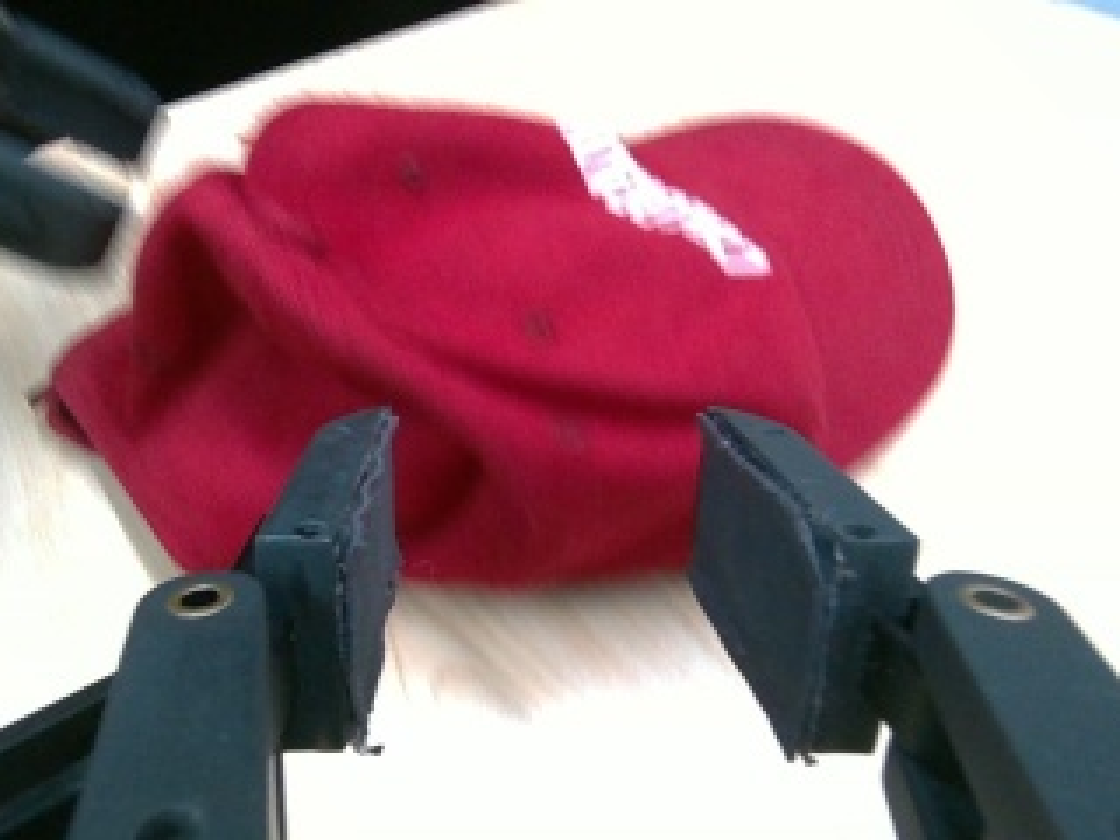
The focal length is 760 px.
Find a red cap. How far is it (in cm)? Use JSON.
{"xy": [516, 278], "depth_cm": 18.4}
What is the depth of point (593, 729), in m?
0.17
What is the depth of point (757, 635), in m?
0.08
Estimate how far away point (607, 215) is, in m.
0.20
